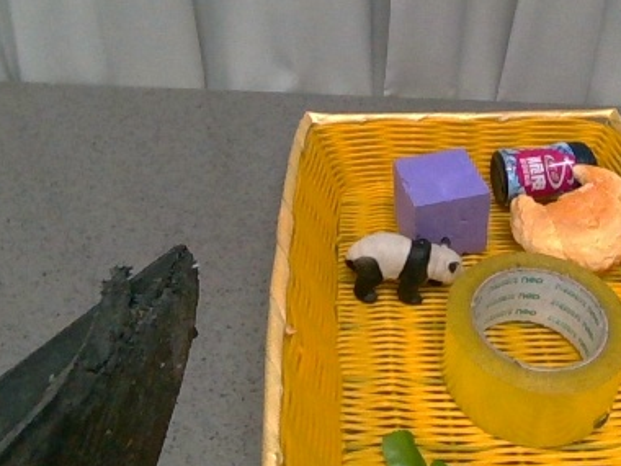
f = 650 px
In a swap of the panda toy and the tape, is the tape's trip across the image toward the right or left?
Answer:
left
To swap the places of the tape and the panda toy, which way in the image must the panda toy move, left or right?
Answer:
right
